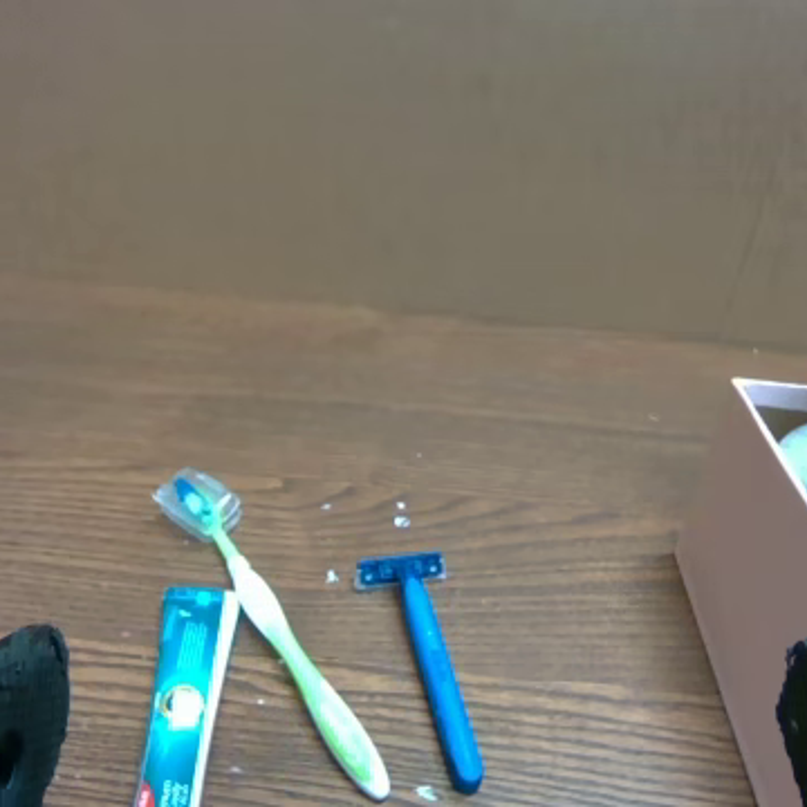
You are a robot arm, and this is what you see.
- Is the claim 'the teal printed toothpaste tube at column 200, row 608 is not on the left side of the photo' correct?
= no
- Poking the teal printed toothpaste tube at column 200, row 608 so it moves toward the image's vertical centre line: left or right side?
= left
